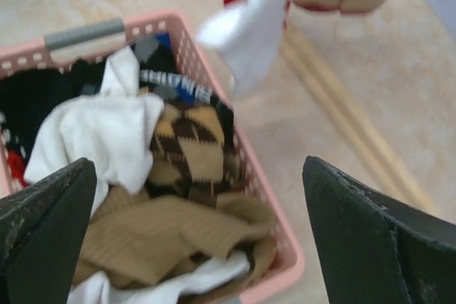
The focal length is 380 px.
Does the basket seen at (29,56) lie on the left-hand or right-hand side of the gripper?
Left.
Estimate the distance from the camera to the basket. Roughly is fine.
369 millimeters.
